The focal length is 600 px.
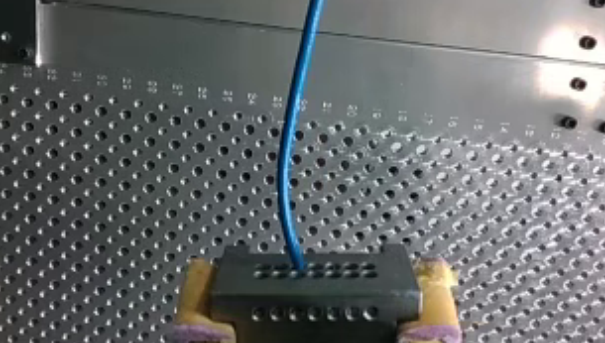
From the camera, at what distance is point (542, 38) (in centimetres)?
44.8

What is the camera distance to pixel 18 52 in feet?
1.538

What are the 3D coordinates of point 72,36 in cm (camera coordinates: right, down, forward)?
(-17.8, -10.4, 47.0)

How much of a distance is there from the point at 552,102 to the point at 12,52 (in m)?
0.418

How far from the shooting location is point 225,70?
18.48 inches

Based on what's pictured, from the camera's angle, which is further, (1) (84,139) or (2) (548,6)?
(1) (84,139)

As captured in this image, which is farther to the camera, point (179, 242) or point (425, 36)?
point (179, 242)

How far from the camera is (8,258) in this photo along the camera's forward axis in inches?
20.71

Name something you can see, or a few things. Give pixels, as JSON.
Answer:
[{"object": "dark perforated connector block", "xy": [310, 284]}, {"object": "blue cable", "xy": [288, 139]}]

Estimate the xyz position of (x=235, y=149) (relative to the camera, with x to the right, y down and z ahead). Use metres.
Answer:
(-0.055, -0.018, 0.485)

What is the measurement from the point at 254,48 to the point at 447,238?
0.721 ft

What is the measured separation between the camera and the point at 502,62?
0.454 metres

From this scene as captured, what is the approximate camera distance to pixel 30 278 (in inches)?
20.80

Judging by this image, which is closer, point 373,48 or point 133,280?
point 373,48

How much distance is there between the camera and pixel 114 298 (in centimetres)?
52.8

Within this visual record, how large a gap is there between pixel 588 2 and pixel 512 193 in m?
0.151

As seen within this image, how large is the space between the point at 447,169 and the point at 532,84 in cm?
9.0

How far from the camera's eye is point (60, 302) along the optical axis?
53.2cm
